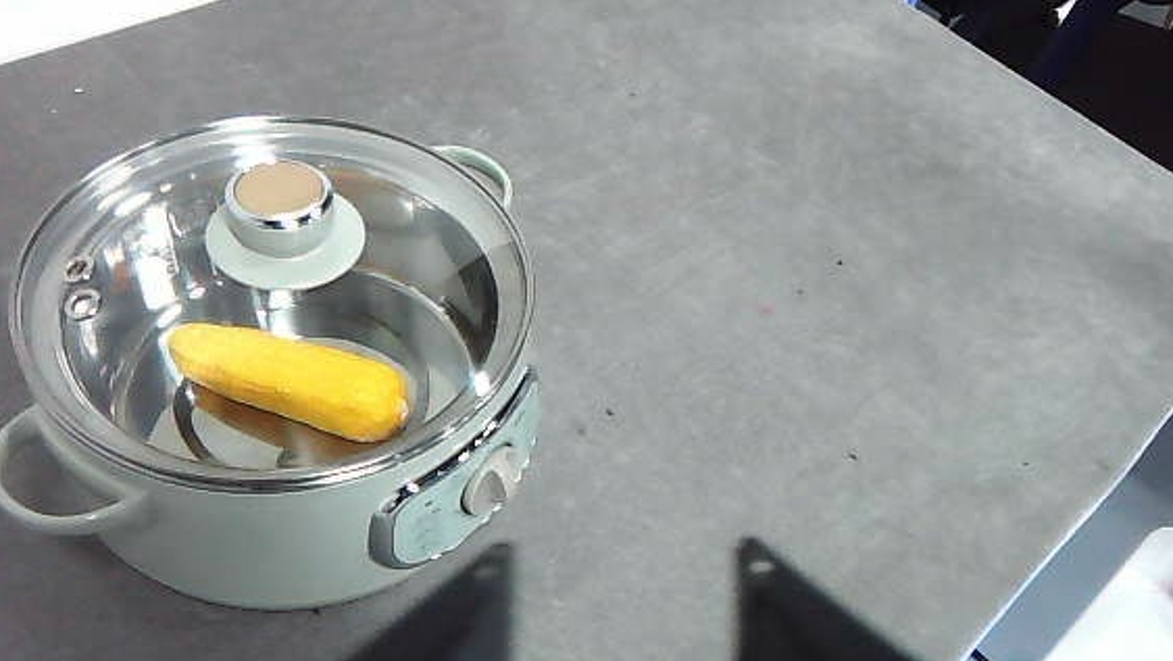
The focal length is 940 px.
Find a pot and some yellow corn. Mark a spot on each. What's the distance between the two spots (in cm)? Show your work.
Pot: at (257, 505), depth ≈ 40.3 cm
Yellow corn: at (286, 384), depth ≈ 49.3 cm
Difference across the image ≈ 5.5 cm
Depth difference = 49.3 - 40.3 = 9.0 cm
Total distance = sqrt(difference across the image^2 + depth difference^2) = sqrt(5.5^2 + 9.0^2) = 10.5 cm
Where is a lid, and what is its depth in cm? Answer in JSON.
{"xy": [273, 224], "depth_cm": 41.2}
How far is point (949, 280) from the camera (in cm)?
74.6
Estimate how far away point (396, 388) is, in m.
0.502
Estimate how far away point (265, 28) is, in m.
0.803
